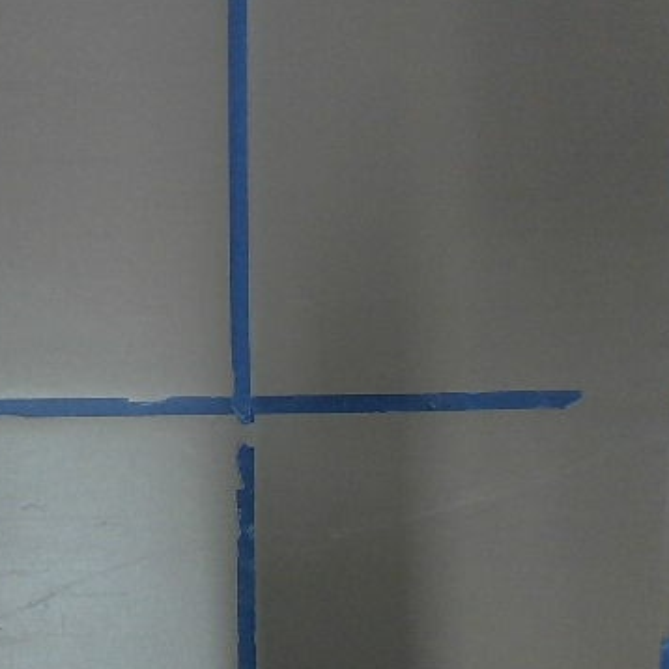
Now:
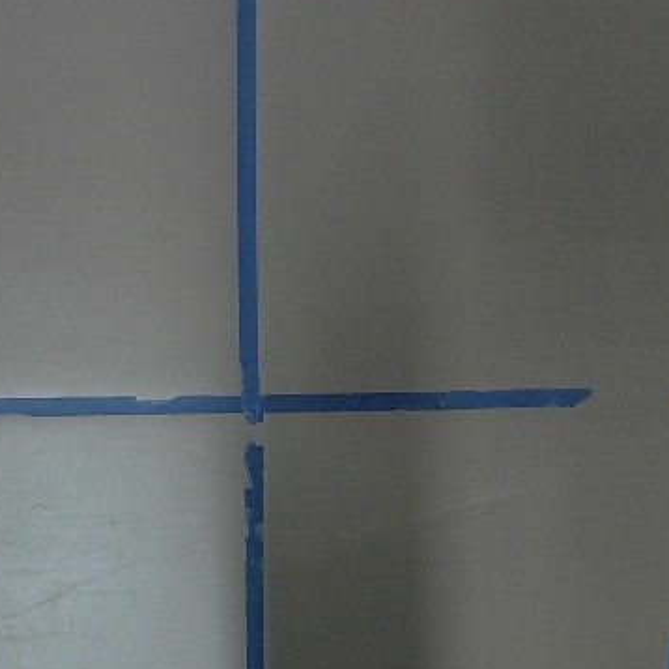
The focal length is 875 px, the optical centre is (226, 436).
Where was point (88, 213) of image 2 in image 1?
[80, 214]
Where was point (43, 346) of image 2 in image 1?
[35, 347]
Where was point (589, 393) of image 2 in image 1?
[579, 395]
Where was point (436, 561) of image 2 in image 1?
[427, 562]
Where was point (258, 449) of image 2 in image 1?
[249, 450]
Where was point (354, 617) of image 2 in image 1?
[345, 618]
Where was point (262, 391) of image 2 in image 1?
[253, 392]
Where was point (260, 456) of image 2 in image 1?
[251, 458]
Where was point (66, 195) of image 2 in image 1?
[57, 196]
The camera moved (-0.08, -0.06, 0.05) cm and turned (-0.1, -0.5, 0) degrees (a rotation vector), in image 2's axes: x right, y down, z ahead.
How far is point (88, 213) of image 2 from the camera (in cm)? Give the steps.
In image 1: (80, 214)
Lens distortion: small
With the camera's turn undone = (80, 214) rotated by (0.1, 0.5, 0) degrees = (88, 213)
Parallax in x = 88 − 88 = 0 px, too small to triangulate
Depth by eye ≈ 45.2 cm
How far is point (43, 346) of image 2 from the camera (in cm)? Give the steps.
In image 1: (35, 347)
Lens distortion: small
With the camera's turn undone = (35, 347) rotated by (0.1, 0.5, 0) degrees = (43, 346)
Parallax in x = 43 − 43 = 0 px, too small to triangulate
Depth by eye ≈ 46.3 cm
